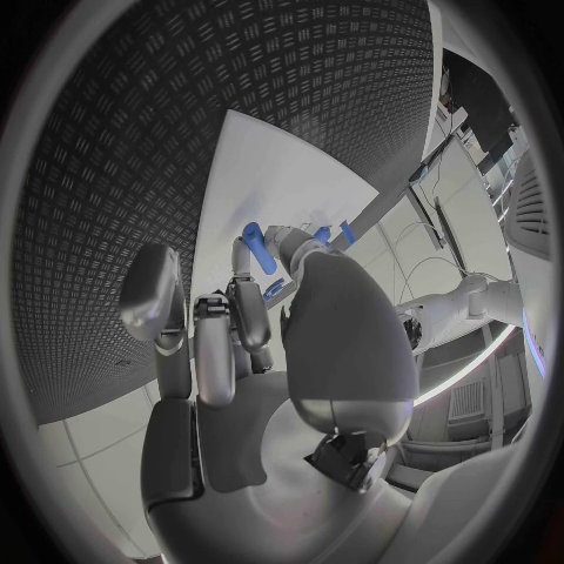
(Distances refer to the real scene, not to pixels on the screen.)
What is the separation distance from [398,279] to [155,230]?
75.39 inches

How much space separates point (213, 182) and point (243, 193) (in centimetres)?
2.6

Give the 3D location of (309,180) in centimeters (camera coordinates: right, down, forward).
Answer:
(3.0, -7.6, 13.5)

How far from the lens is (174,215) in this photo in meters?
0.084

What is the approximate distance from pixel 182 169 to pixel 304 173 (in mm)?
98

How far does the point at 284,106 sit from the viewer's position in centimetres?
6.7

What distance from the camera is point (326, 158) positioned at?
0.400 ft

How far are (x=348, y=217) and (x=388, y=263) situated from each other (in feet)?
5.116

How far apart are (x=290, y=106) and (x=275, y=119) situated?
11 mm

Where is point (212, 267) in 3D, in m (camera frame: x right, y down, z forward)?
(-0.067, -0.011, 0.152)

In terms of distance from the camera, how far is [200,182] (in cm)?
7.9

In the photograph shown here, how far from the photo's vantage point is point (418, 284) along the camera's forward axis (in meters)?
1.214

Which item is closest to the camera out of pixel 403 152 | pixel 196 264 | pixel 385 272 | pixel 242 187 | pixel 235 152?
pixel 235 152

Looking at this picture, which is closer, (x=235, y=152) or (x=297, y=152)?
(x=235, y=152)

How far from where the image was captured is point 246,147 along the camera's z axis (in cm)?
7.5

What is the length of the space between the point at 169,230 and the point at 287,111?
0.315 ft

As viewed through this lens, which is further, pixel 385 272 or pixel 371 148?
pixel 385 272

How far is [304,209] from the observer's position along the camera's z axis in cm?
17.6

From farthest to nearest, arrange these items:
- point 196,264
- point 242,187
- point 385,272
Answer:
point 385,272
point 196,264
point 242,187

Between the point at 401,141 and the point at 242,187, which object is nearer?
the point at 242,187

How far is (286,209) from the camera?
15.3 cm

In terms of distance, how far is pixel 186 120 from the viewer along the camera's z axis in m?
0.048

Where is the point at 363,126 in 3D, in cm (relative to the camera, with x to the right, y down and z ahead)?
(7.9, -11.4, 10.5)
